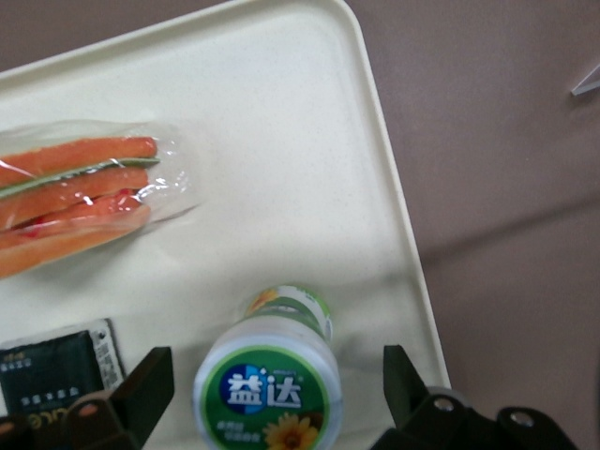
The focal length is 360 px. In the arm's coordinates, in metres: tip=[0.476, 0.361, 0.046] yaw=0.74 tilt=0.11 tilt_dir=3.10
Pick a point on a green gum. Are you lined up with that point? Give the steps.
Green gum: at (269, 376)
Spot straight below the gripper: (281, 349)
Offset right in the picture ≈ 0.000 m
Offset up in the picture ≈ 0.003 m
Picture right, in the arm's axes = (cos(yaw), sin(yaw)) = (cos(0.74), sin(0.74)) = (0.738, 0.674)
Picture up, in the arm's axes = (-sin(yaw), cos(yaw)) = (-0.674, 0.738)
Move = offset right × picture right + offset up × picture up = 0.000 × (0.738, 0.674) + 0.003 × (-0.674, 0.738) = (-0.002, 0.002) m
New position = tip + move = (0.476, 0.361) + (-0.002, 0.002) = (0.474, 0.363) m
Distance to move = √((-0.002)² + 0.002²) = 0.003 m
Lined up (within 0.02 m)? 0.003 < 0.02, so yes
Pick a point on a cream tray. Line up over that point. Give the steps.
Cream tray: at (281, 141)
Spot straight below the gripper: (281, 349)
Offset right in the picture ≈ -0.005 m
Offset up in the picture ≈ 0.098 m
Picture right, in the arm's axes = (cos(yaw), sin(yaw)) = (cos(0.74), sin(0.74)) = (0.738, 0.674)
Picture up, in the arm's axes = (-sin(yaw), cos(yaw)) = (-0.674, 0.738)
Move = offset right × picture right + offset up × picture up = -0.005 × (0.738, 0.674) + 0.098 × (-0.674, 0.738) = (-0.070, 0.069) m
New position = tip + move = (0.476, 0.361) + (-0.070, 0.069) = (0.406, 0.430) m
Distance to move = √((-0.070)² + 0.069²) = 0.098 m
Lined up to begin with (within 0.02 m)? 0.098 ≥ 0.02, so no
